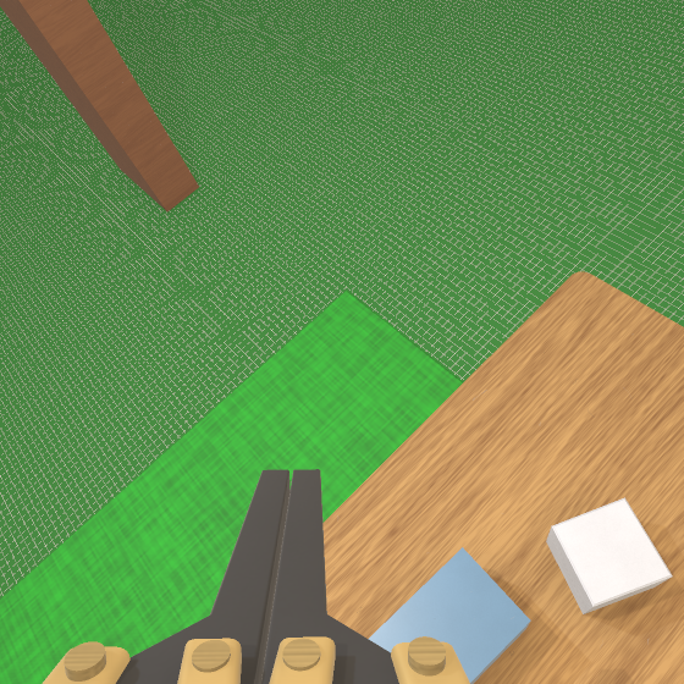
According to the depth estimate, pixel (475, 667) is 32.4 cm from the camera.
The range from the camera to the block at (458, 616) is 33.9 cm.
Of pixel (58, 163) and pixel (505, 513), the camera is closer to pixel (505, 513).
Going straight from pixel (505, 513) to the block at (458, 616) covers 10.6 cm.
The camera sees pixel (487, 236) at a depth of 144.9 cm.
